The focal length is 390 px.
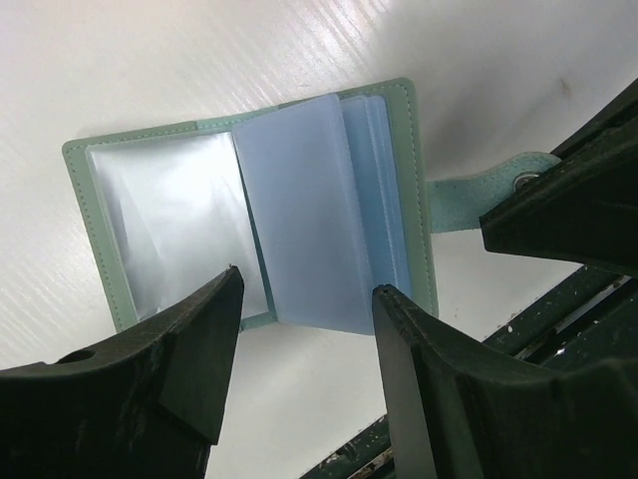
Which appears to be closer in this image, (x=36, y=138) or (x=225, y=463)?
(x=36, y=138)

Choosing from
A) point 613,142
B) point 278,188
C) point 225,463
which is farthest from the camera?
point 225,463

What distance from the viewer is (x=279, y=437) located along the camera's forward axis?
22.3cm

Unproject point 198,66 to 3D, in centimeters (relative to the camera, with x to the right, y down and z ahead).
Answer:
(-5.5, -8.0, 17.5)

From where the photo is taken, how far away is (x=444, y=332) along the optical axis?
0.093 m

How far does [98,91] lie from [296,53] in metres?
0.091

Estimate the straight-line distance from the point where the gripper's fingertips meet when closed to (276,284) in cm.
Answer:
3.6

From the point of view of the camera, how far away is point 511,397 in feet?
0.145

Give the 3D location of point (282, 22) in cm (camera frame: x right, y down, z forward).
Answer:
(-1.7, -9.9, 17.3)

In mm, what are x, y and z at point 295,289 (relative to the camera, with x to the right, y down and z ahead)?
(-12, 20, 175)

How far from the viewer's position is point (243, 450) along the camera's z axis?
22.4 cm

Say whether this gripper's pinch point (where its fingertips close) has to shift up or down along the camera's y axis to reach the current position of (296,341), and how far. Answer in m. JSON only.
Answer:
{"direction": "down", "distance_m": 0.034}

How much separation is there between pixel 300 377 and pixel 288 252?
82 mm

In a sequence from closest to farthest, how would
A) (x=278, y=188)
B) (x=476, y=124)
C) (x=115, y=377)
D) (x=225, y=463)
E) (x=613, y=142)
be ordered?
(x=115, y=377)
(x=613, y=142)
(x=278, y=188)
(x=476, y=124)
(x=225, y=463)

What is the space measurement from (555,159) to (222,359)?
121 millimetres

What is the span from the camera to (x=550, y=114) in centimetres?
19.1

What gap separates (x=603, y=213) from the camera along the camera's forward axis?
0.108m

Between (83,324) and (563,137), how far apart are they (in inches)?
10.32

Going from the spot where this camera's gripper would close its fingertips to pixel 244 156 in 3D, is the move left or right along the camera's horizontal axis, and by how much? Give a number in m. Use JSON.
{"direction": "left", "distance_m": 0.028}

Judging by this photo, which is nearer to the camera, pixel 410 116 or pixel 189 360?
pixel 189 360

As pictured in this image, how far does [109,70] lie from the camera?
0.173 metres

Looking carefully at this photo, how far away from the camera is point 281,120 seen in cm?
15.5

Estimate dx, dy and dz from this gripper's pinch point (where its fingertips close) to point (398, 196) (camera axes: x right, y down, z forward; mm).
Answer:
(37, -38, 7)

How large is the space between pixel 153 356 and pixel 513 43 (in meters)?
0.200

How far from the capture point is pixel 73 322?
0.199 m

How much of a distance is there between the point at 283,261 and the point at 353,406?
0.103m

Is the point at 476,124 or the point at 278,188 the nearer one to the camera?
the point at 278,188
